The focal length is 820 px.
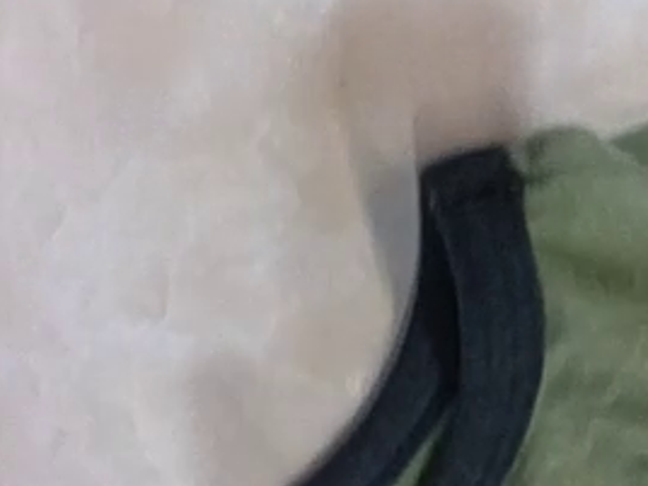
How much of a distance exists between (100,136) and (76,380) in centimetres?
5.8

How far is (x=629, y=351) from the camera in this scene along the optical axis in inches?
6.57

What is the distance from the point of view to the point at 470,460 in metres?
0.176

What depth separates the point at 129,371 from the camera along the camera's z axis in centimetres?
18.4

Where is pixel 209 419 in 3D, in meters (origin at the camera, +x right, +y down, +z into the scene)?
(-0.027, 0.040, 0.185)

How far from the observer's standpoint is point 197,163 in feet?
0.549

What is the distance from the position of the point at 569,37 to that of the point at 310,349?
0.084m

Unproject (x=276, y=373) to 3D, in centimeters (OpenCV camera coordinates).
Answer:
(-1.1, 2.8, 18.0)

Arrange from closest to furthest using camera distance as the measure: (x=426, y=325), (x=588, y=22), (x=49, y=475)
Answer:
1. (x=588, y=22)
2. (x=426, y=325)
3. (x=49, y=475)

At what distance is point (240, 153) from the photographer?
0.166 meters

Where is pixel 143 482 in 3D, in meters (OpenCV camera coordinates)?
(-0.045, 0.058, 0.193)

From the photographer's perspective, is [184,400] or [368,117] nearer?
[368,117]

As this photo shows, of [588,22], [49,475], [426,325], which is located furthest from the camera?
[49,475]

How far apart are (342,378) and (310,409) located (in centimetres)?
1.1

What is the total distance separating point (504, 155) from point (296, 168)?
42 mm

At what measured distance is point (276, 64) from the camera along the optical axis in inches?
6.27

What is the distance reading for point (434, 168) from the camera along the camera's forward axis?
0.162 meters

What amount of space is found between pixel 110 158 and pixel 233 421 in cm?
6.4

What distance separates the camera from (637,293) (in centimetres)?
16.3

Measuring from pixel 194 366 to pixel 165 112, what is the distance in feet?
0.184

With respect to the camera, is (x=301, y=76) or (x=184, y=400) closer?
(x=301, y=76)

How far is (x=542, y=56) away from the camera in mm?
152

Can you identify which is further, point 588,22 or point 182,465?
point 182,465
